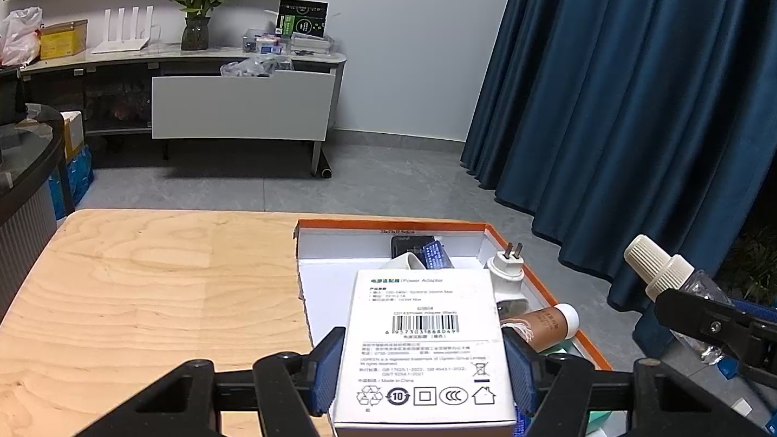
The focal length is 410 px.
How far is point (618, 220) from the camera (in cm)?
124.5
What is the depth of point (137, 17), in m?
1.097
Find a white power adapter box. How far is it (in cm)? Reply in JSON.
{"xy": [423, 351], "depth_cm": 12.4}
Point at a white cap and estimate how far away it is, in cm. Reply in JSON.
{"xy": [570, 319], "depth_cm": 34.3}
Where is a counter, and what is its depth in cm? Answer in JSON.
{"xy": [128, 297], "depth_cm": 30.8}
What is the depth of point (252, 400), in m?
0.091
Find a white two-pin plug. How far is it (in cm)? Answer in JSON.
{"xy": [505, 269], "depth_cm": 38.8}
